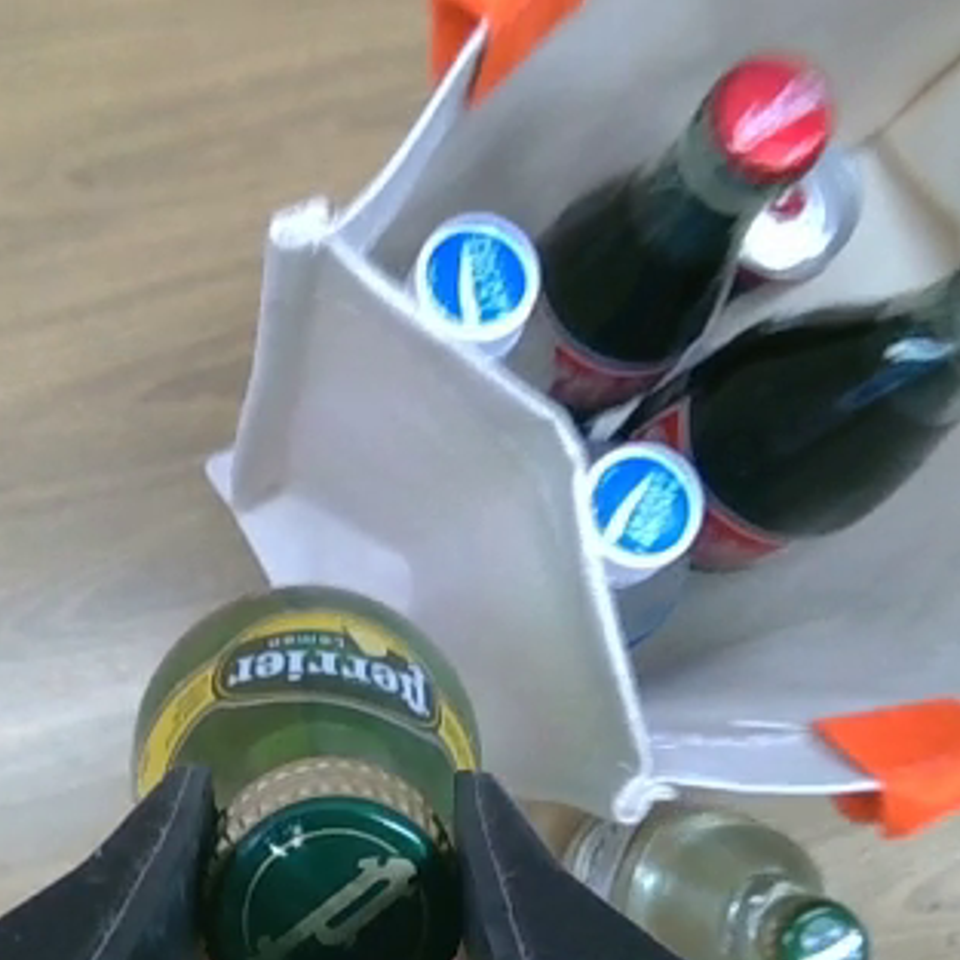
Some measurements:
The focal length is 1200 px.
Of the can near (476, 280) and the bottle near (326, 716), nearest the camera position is the bottle.
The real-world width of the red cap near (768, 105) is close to 26 millimetres.
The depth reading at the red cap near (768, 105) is 256 millimetres.
